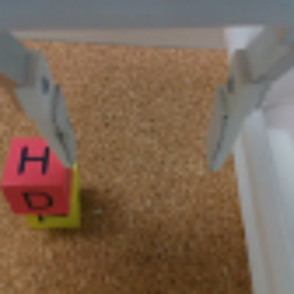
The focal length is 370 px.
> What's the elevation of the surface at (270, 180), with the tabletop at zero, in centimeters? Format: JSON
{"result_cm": 10.4}
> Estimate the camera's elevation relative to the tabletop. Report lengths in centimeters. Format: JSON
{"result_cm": 24.7}
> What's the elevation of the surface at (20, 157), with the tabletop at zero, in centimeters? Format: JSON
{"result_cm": 6.9}
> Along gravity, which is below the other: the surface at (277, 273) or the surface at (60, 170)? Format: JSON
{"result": "surface at (60, 170)"}
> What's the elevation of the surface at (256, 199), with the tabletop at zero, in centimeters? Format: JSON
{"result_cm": 10.1}
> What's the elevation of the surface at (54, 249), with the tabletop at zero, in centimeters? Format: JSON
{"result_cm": 0.0}
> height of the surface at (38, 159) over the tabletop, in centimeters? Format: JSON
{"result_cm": 6.9}
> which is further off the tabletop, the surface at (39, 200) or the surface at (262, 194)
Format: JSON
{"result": "surface at (262, 194)"}
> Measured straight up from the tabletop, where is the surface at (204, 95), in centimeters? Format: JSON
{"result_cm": 0.0}
